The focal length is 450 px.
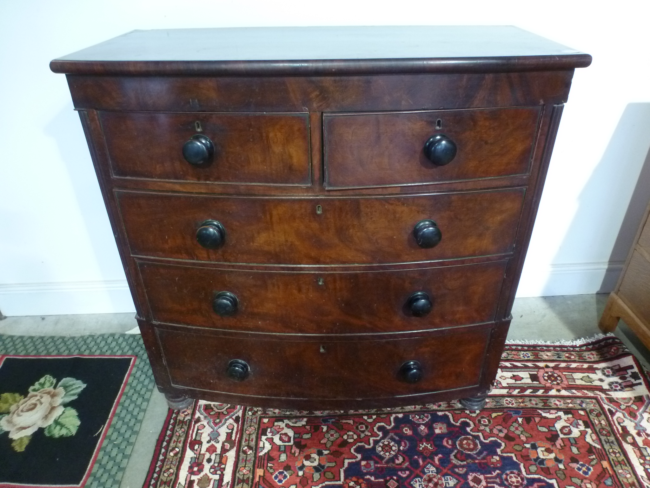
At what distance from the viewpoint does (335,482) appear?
1.18 meters

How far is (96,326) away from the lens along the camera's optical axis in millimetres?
1683

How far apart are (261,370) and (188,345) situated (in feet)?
0.65

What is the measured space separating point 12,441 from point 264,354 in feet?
2.64

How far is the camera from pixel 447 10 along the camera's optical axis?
125 centimetres

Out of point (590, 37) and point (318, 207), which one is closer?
point (318, 207)

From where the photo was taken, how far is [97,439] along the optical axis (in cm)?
129

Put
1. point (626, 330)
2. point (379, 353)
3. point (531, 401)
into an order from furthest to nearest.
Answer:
point (626, 330)
point (531, 401)
point (379, 353)

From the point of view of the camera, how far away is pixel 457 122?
839 millimetres

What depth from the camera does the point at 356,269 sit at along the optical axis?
999mm

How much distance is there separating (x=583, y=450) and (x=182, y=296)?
1156 mm

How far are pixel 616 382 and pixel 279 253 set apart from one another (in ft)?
3.90

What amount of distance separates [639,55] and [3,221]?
213cm

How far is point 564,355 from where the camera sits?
60.1 inches

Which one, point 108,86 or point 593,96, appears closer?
point 108,86

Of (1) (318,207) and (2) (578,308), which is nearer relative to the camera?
(1) (318,207)

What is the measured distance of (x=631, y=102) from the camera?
1428mm

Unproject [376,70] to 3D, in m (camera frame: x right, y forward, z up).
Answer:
(0.09, 0.77, 0.30)

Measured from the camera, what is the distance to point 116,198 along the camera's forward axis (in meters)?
0.94

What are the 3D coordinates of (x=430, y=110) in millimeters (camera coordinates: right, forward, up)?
(194, 824, 245)

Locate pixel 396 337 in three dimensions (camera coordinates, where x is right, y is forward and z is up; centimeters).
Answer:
(18, 111, -23)

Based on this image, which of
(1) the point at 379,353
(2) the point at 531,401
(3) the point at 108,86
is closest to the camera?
(3) the point at 108,86

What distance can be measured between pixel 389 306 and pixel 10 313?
1.53 m
